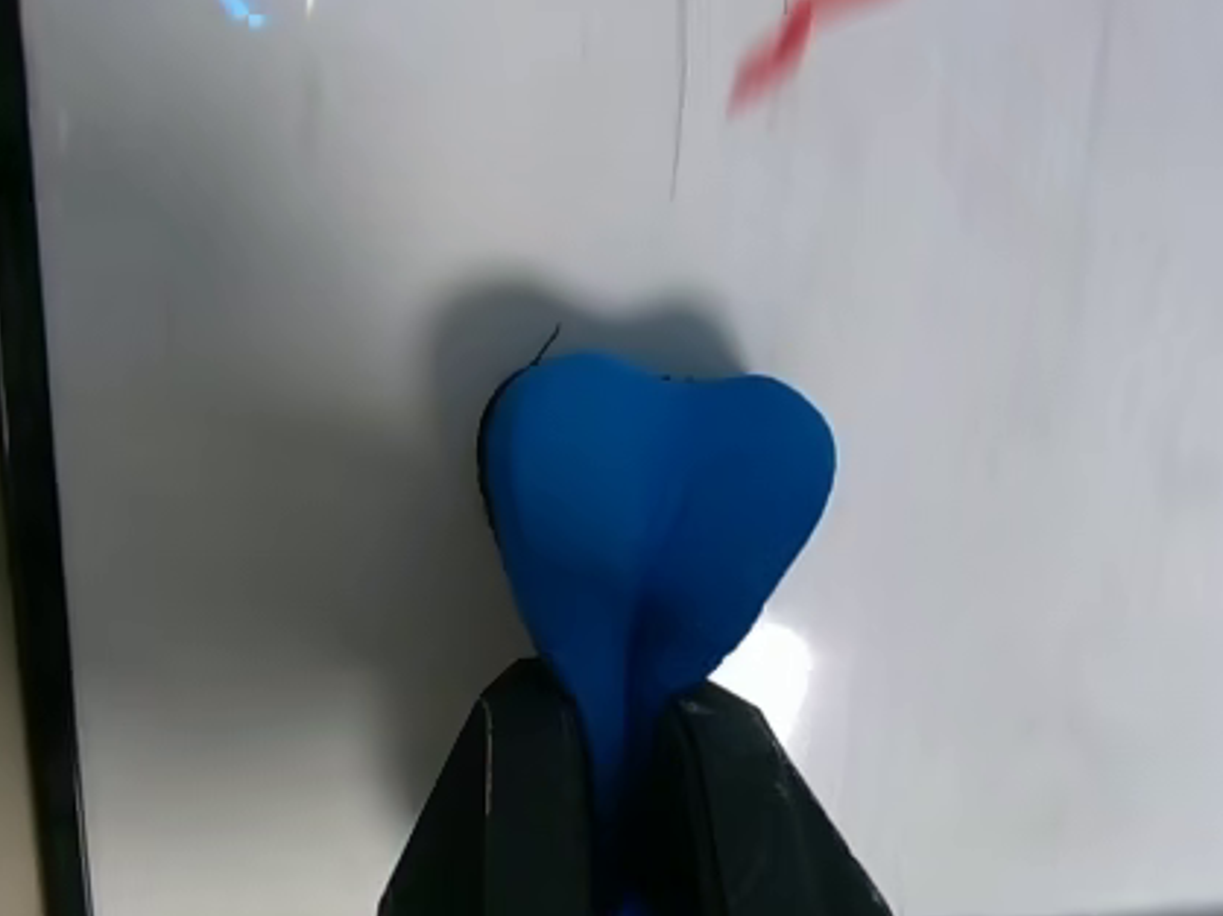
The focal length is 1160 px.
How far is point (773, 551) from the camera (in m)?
0.113
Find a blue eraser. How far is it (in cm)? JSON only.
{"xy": [656, 525], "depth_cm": 11.1}
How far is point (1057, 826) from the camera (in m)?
0.154
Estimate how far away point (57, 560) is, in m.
0.114
